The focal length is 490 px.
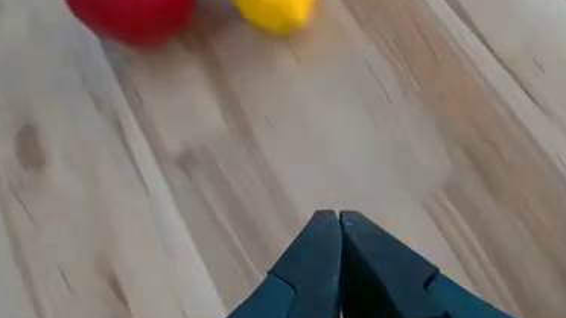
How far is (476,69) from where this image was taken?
9.37 inches

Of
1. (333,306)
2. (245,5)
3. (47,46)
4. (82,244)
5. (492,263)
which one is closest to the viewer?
(333,306)

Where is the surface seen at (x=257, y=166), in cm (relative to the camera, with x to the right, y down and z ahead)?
(-1.3, 0.4, 25.3)

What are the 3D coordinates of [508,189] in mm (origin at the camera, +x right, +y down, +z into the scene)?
(102, 14, 219)

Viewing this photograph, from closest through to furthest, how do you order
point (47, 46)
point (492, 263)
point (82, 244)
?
1. point (492, 263)
2. point (82, 244)
3. point (47, 46)

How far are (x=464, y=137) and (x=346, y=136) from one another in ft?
0.185

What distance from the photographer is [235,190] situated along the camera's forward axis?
25.3 centimetres

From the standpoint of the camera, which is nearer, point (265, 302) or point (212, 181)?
point (265, 302)

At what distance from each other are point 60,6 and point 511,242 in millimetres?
298

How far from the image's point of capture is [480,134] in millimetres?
229

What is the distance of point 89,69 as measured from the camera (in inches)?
11.76

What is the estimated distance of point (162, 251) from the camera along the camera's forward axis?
25.4cm

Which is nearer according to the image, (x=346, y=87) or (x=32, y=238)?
(x=346, y=87)

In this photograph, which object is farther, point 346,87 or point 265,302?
point 346,87

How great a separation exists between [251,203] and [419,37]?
0.395 feet

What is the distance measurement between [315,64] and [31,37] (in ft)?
0.622

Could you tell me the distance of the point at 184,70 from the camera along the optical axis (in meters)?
0.281

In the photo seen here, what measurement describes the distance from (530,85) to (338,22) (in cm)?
10.2

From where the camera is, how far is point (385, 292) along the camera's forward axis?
69 mm

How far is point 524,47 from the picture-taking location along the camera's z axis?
0.771 ft

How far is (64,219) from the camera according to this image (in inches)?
10.76

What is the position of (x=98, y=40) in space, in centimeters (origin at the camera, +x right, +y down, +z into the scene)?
(-11.3, -7.3, 30.3)

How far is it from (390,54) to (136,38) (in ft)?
0.435
